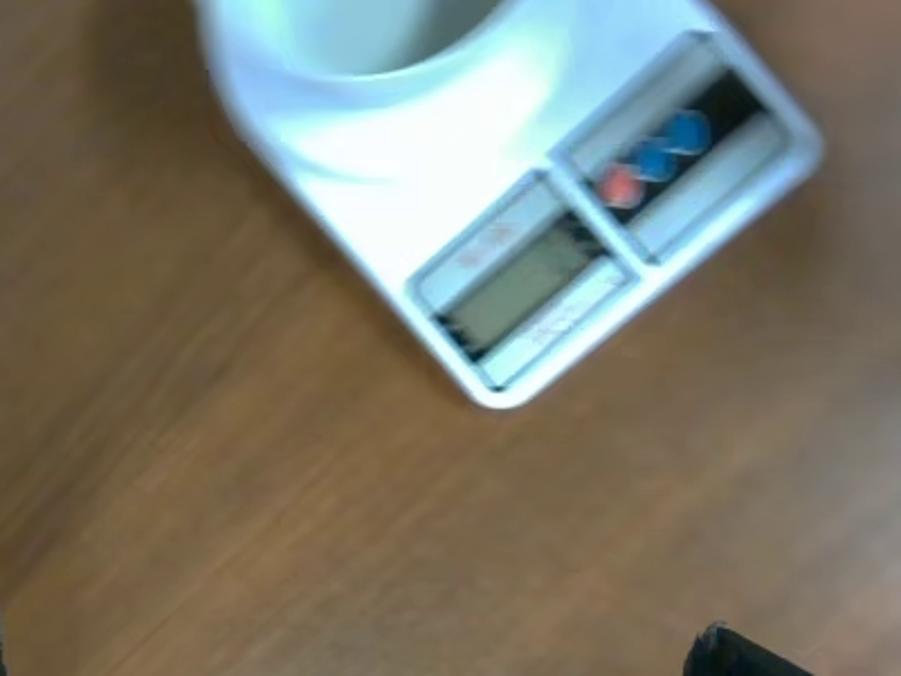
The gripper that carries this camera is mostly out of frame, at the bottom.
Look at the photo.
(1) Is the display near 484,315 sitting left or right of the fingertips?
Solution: right
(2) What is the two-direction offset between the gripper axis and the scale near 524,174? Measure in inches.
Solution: 2.5 inches right; 1.2 inches up
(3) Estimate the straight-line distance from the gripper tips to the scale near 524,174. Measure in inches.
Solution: 8.8 inches
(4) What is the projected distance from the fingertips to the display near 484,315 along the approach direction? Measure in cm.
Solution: 19.3 centimetres
